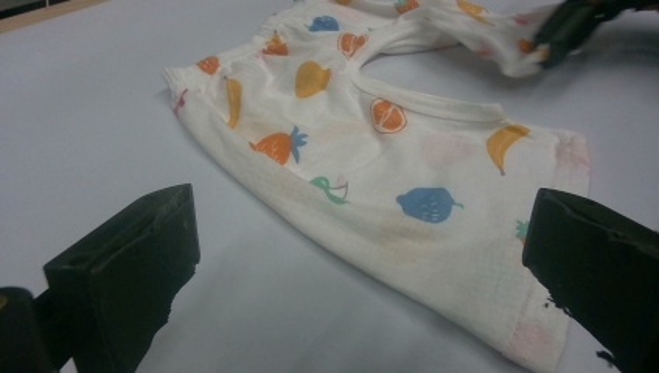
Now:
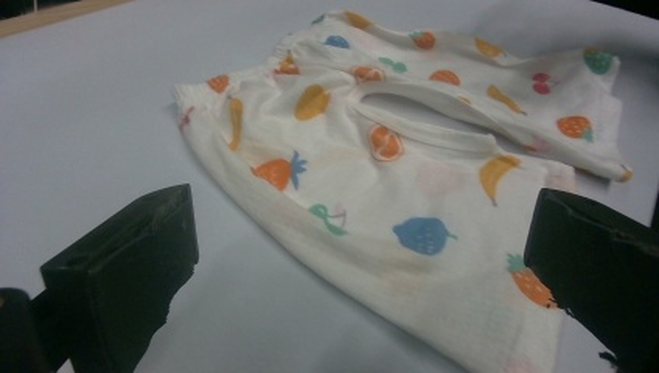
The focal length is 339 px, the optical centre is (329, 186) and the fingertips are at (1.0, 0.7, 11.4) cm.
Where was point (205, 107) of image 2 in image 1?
[199, 88]
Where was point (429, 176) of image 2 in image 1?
[434, 147]
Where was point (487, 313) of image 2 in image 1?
[495, 278]
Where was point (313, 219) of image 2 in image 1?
[314, 191]
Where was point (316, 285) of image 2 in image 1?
[317, 254]
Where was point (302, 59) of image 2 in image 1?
[289, 39]
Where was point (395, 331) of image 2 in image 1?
[399, 298]
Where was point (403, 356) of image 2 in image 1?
[407, 323]
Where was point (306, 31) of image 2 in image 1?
[291, 11]
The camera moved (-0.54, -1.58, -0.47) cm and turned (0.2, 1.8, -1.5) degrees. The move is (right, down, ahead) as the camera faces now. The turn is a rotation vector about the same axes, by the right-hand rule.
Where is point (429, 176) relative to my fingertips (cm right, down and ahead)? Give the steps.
Same point in image 1: (434, 147)
Lens distortion: small
Without the rotation = (434, 147) rotated by (-0.2, -1.8, 1.5) degrees = (423, 151)
Disparity in y = 151 - 176 = -25 px
Pixels from centre = 151 - 186 = -35 px
Depth = (focal length * move down - pixels from centre * move ahead) / disparity = (339 * (-1.58) - (-35) * (-0.47)) / (-25) = (-535.62 - 16.45) / (-25) = -552.07 / (-25) = 22.1 cm
Right of the camera = (x - centre x) * depth / focal length = (429 - 329) * 22.1 / 339 = 6.5 cm
Down from the camera = (y - centre y) * depth / focal length = (176 - 186) * 22.1 / 339 = -0.7 cm
Offset = (right, down, depth) - fingertips = (6.5, -0.7, 22.1) - (1.0, 0.7, 11.4) = (5.5, -1.4, 10.7) cm
Is that point where the fingertips would close? no
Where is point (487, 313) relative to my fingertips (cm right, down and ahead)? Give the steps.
Same point in image 1: (495, 278)
Lens distortion: small
Without the rotation = (495, 278) rotated by (-0.2, -1.8, 1.5) degrees = (480, 282)
Disparity in y = 282 - 313 = -31 px
Pixels from centre = 282 - 186 = 96 px
Depth = (focal length * move down - pixels from centre * move ahead) / disparity = (339 * (-1.58) - 96 * (-0.47)) / (-31) = (-535.62 - (-45.12)) / (-31) = -490.5 / (-31) = 15.8 cm
Right of the camera = (x - centre x) * depth / focal length = (487 - 329) * 15.8 / 339 = 7.4 cm
Down from the camera = (y - centre y) * depth / focal length = (313 - 186) * 15.8 / 339 = 5.9 cm
Offset = (right, down, depth) - fingertips = (7.4, 5.9, 15.8) - (1.0, 0.7, 11.4) = (6.4, 5.2, 4.4) cm
Is that point where the fingertips would close? no
